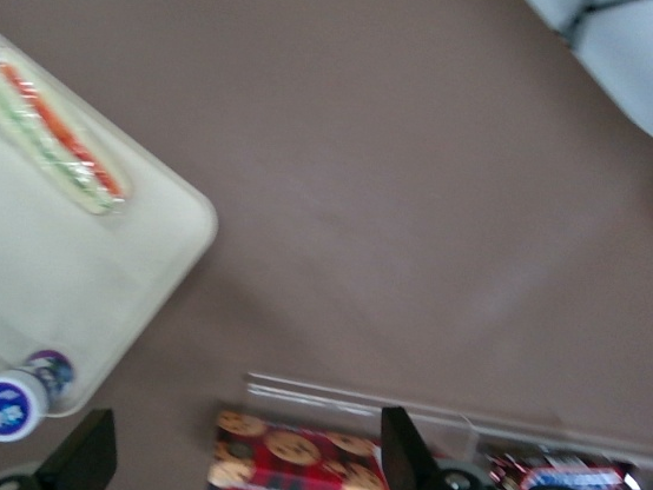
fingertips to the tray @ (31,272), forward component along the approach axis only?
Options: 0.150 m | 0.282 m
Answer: 0.282 m
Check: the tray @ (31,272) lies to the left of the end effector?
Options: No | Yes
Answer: Yes
